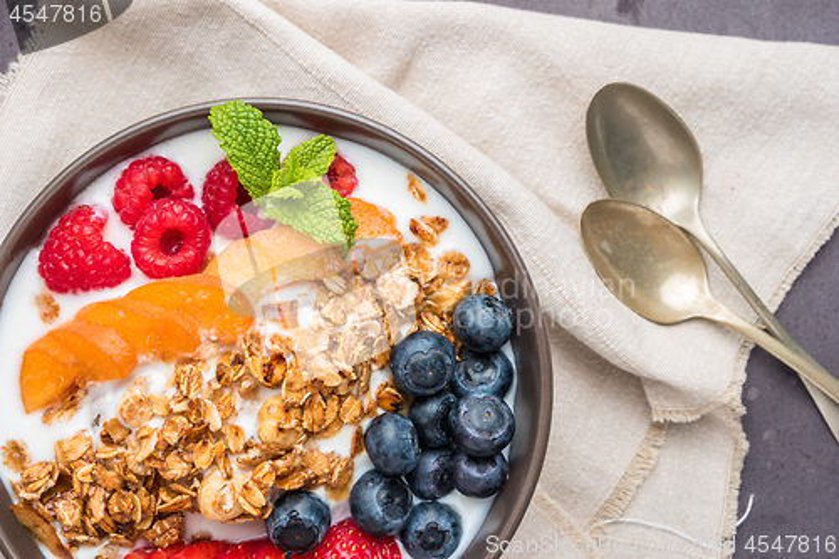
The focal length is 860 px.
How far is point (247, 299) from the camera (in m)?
0.199
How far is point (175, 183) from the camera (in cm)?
20.6
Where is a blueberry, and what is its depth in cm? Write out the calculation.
Position in the image: (380, 504)
Opposite edges: (364, 472), (395, 532)
Size in the image = sqrt((395 - 364)^2 + (532 - 472)^2) = 68 px
True size: about 1.5 cm
Depth = focal length * true size / size in the image = 860 * 1.5 / 68 = 19.0 cm
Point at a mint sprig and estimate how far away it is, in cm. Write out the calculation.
Position in the image: (286, 180)
Opposite edges: (215, 106), (353, 242)
Size in the image = sqrt((353 - 215)^2 + (242 - 106)^2) = 194 px
True size: about 4.4 cm
Depth = focal length * true size / size in the image = 860 * 4.4 / 194 = 19.5 cm
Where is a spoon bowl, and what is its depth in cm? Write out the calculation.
Position in the image: (645, 151)
Opposite edges: (599, 91), (692, 215)
Size in the image = sqrt((692 - 599)^2 + (215 - 91)^2) = 155 px
True size: about 4.4 cm
Depth = focal length * true size / size in the image = 860 * 4.4 / 155 = 24.4 cm
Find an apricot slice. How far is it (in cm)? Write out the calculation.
Position in the image: (274, 261)
Opposite edges: (205, 269), (339, 252)
Size in the image = sqrt((339 - 205)^2 + (269 - 252)^2) = 135 px
True size: about 3.1 cm
Depth = focal length * true size / size in the image = 860 * 3.1 / 135 = 19.7 cm
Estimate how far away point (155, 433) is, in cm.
19.0
